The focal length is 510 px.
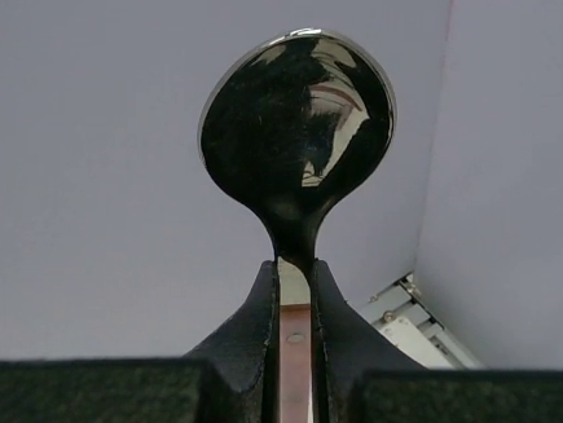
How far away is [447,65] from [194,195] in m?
0.223

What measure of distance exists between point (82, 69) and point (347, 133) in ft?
0.581

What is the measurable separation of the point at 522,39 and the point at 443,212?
19.4 cm

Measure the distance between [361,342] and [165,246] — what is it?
0.278 m

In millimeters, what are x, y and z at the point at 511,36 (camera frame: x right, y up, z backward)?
(156, 118, -334)

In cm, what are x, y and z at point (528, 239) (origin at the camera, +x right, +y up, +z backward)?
(19.8, -2.3, -39.8)

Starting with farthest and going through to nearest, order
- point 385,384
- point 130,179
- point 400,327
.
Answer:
point 400,327 > point 130,179 > point 385,384

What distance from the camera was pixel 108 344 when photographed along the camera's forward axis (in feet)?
1.237

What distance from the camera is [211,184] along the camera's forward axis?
33.8 cm

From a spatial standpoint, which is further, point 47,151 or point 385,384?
point 47,151

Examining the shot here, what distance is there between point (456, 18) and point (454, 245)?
0.216 m

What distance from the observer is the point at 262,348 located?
85 mm

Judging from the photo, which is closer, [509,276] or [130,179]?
[130,179]

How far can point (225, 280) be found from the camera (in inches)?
15.95

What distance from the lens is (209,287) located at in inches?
15.73

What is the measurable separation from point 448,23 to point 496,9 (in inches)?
1.68

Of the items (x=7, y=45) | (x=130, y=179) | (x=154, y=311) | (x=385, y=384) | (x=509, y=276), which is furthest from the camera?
(x=509, y=276)

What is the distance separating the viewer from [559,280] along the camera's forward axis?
0.385 metres

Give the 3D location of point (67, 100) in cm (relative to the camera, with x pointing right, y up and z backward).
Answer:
(-10.6, 5.5, -25.5)

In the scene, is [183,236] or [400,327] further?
[400,327]

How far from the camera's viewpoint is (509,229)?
41.2cm

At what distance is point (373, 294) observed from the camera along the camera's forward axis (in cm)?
55.7

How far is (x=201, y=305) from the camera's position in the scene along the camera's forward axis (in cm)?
40.8
